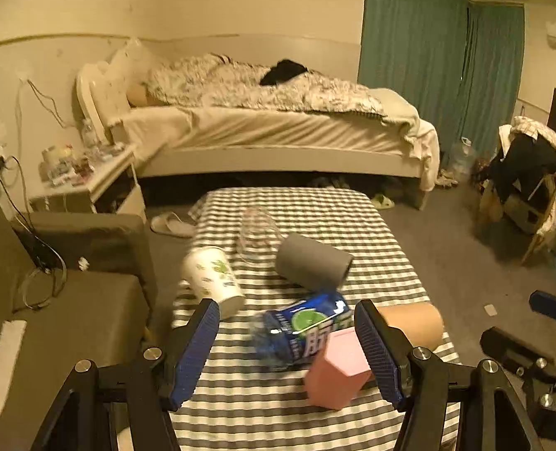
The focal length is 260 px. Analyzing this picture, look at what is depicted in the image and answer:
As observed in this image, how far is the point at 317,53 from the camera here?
88.78 inches

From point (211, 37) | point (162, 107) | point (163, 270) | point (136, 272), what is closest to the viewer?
point (136, 272)

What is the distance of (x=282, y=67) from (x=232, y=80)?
15.50 inches

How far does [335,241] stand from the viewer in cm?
47.4

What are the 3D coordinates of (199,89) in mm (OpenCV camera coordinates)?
(-475, -824, 1339)

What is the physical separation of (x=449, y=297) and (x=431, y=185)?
0.786 meters

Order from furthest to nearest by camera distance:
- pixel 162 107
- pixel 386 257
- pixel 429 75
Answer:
pixel 429 75 → pixel 162 107 → pixel 386 257

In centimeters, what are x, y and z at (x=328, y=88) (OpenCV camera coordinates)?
(34.4, -95.7, 156.9)

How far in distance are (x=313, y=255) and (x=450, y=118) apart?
3.678 meters

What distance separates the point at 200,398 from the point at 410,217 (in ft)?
5.379

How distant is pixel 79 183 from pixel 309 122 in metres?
1.108

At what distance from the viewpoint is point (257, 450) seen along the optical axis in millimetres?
186

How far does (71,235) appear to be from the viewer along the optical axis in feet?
1.915

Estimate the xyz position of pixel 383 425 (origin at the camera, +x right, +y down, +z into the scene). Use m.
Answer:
(0.119, 0.226, 0.204)

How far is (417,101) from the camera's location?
262.0 centimetres

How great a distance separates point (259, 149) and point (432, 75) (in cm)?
280.2

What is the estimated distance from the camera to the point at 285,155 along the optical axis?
4.336ft

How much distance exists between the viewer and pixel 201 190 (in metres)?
1.619

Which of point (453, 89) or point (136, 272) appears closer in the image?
point (136, 272)

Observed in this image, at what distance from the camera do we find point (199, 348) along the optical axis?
8.7cm

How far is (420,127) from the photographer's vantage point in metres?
1.287

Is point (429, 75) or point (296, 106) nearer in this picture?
point (296, 106)

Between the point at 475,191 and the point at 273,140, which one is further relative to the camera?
the point at 475,191
